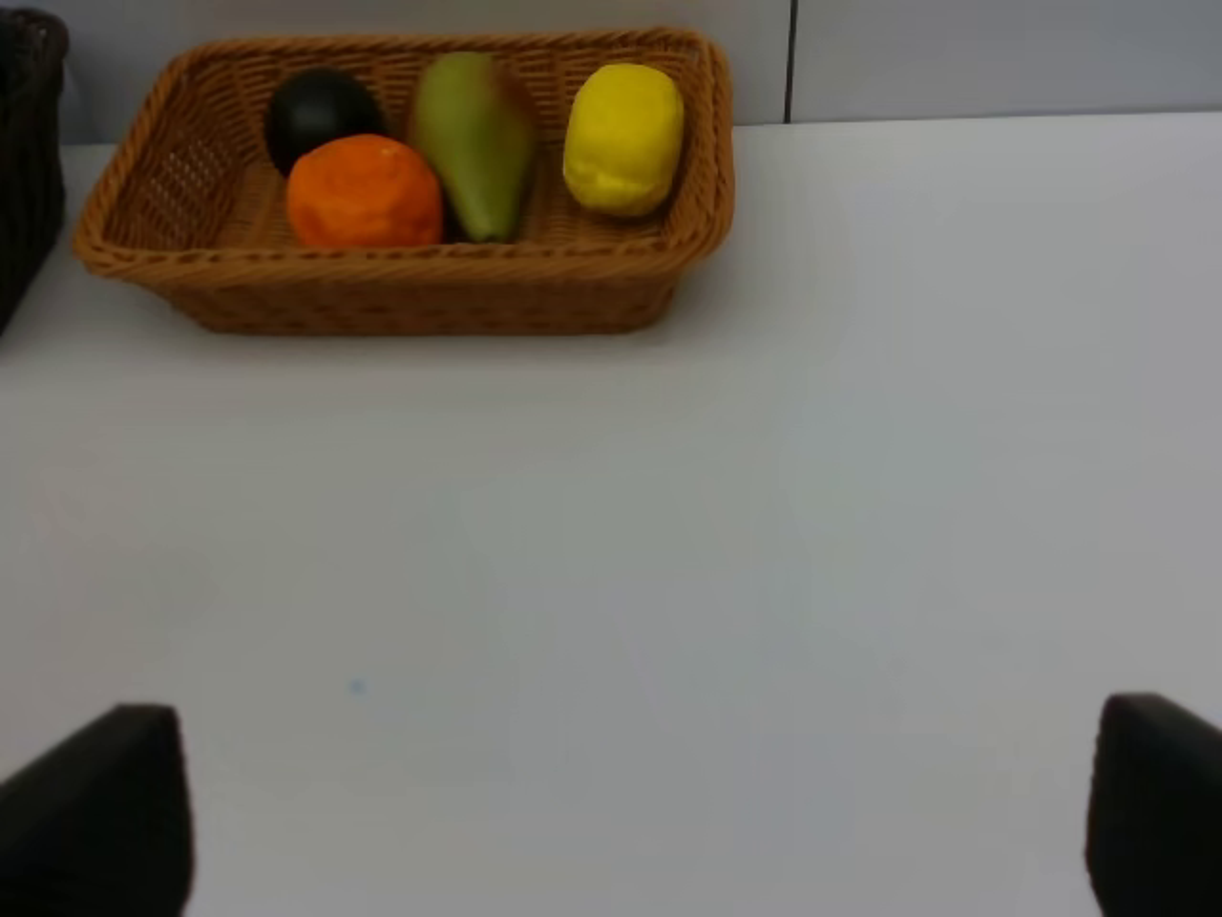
Prompt: What is the camera-relative position of the lemon, in cm, with the axes x right, y down, z forward?
Response: 0.9, -16.4, 55.5

